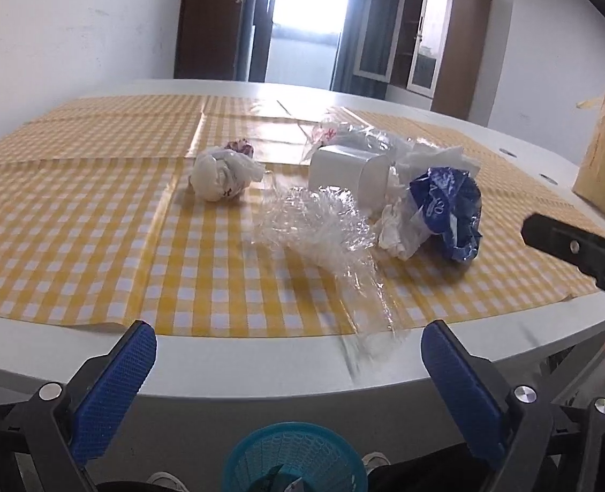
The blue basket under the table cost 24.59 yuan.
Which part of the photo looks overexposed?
The bright opening at the back of the room looks washed out.
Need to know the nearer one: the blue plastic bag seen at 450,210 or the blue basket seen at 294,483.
The blue plastic bag.
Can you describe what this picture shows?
A gripper faces a white table with a yellow and white checked cloth, on which crumpled plastic bags and wrappers are lying, with a blue basket on the floor below.
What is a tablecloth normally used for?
It is used to cover and protect a table.
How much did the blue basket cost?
The blue basket cost 24.59 yuan.
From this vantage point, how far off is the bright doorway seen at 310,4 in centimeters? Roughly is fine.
291 centimeters.
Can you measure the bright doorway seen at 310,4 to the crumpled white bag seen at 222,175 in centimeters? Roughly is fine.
368 centimeters.
